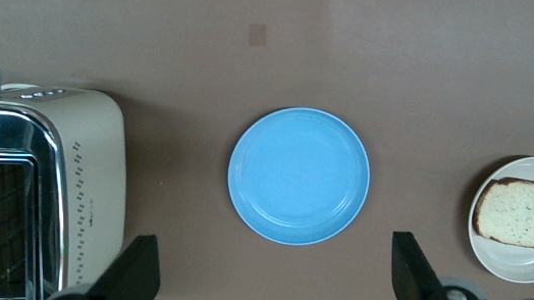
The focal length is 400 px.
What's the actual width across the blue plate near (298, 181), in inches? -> Something like 7.8 in.
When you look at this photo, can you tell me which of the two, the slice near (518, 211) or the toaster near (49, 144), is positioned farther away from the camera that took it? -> It's the slice.
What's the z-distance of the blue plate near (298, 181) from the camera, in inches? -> Roughly 22.4 in.
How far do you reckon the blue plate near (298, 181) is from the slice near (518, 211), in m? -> Estimated: 0.333 m.
